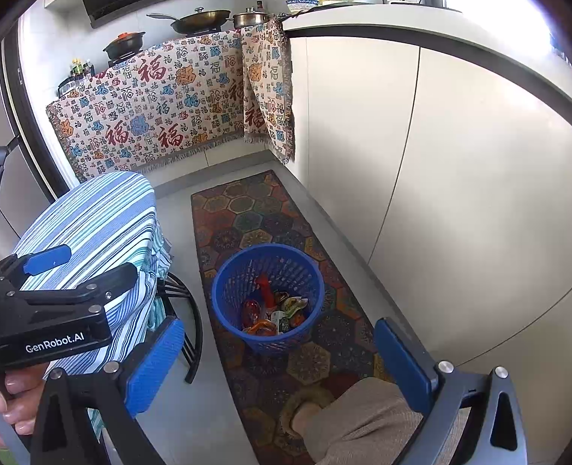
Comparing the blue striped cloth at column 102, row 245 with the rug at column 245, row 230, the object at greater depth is the rug.
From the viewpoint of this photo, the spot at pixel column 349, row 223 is 715 mm away.
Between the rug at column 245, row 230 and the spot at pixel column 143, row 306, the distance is 628 mm.
